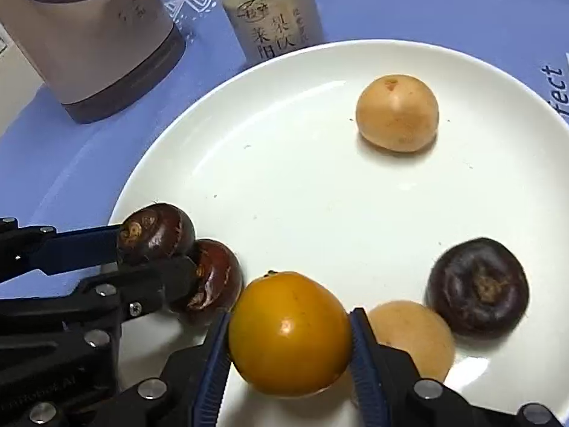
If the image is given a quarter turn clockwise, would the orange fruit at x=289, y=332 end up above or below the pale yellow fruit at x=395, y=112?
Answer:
above
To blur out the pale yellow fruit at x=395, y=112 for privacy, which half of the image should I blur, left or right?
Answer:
right
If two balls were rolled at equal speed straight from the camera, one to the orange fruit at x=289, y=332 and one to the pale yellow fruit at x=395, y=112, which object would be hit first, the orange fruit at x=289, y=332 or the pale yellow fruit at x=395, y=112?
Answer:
the orange fruit
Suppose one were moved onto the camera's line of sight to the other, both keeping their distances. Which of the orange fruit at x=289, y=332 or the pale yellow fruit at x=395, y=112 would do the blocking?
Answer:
the orange fruit
